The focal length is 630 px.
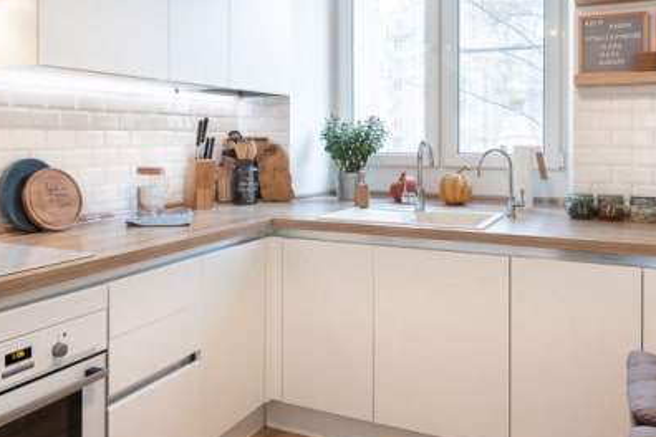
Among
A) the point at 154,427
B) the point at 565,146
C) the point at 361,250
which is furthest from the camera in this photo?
the point at 565,146

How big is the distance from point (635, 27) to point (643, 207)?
722 millimetres

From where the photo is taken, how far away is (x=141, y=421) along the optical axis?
195cm

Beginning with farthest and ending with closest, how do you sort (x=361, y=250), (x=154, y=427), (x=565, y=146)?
(x=565, y=146) → (x=361, y=250) → (x=154, y=427)

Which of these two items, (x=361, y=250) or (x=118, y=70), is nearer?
(x=118, y=70)

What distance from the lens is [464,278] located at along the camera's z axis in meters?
2.27

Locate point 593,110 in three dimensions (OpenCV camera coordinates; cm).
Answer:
(111, -46, 262)

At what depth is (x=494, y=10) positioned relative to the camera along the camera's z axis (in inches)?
123

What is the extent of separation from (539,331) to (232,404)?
1.14 m

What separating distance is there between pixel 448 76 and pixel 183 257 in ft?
5.95

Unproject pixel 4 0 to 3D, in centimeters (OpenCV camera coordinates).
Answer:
(-98, -66, 184)

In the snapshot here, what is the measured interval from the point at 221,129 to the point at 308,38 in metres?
0.68

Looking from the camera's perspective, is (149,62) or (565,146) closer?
(149,62)

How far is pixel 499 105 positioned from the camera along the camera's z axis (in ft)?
10.4

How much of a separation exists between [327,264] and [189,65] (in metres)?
0.94

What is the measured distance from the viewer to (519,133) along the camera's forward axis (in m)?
3.14

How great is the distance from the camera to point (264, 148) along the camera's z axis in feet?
10.4

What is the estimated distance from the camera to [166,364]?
6.71 feet

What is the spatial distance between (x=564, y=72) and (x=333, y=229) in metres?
1.43

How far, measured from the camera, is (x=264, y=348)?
2630 millimetres

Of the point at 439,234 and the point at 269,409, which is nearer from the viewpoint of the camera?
the point at 439,234

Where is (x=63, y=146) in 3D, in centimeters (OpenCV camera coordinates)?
(-98, -27, 230)

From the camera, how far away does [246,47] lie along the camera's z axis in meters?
2.74
